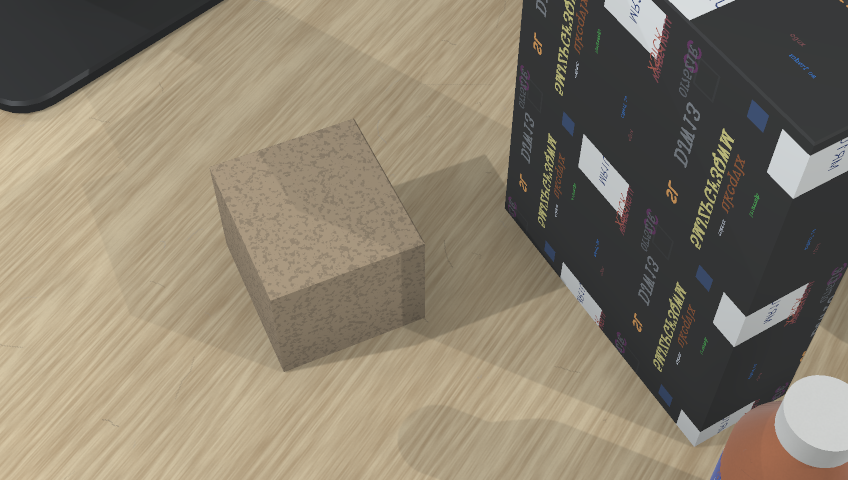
Query: If I'm looking through this camera, how far away is the box at 321,243, in centimetres?
Result: approximately 54.6 cm
Query: Which is at a greater distance from the camera, the point at 822,345 or the point at 694,311?
Result: the point at 822,345
Query: Quick one: how much further out is the point at 288,101 than the point at 741,10, in centimetres?
Result: approximately 26.4 cm
Query: Roughly how far is the point at 822,345 from the box at 321,243 in the actual scene, in centimetres?
Result: approximately 25.1 cm
Query: Determine whether the point at 563,180 is positioned farther from the camera than the point at 120,55.
Result: nope
Query: i need the depth for the point at 518,163
Report lengths in centimetres.
Result: approximately 59.7 cm
Query: Estimate the distance that separates the point at 694,311 and the point at 518,163. Report lengths in centimetres.
Result: approximately 13.5 cm
